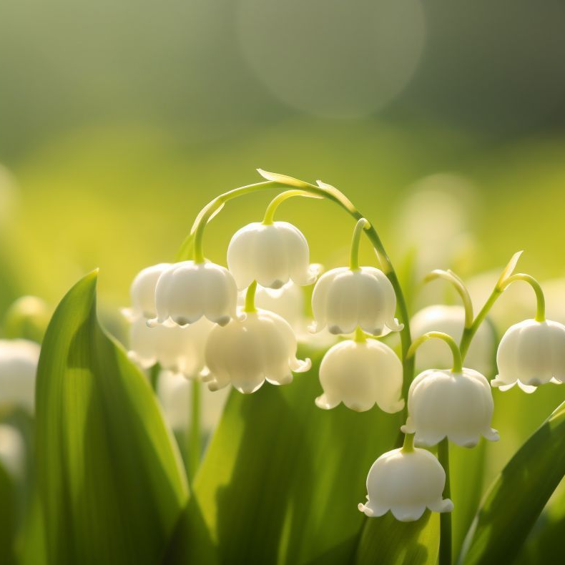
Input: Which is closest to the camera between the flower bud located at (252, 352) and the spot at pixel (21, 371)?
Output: the flower bud located at (252, 352)
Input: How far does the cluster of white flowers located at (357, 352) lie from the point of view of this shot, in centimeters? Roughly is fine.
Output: Around 12 centimeters.
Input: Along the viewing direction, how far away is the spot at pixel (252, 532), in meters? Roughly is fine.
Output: The spot at pixel (252, 532) sits about 0.13 meters away.
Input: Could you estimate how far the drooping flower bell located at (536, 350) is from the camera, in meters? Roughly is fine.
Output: 0.12 meters, roughly.
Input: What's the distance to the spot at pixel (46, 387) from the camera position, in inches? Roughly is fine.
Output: That's 5 inches.
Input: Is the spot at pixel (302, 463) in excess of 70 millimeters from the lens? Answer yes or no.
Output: yes
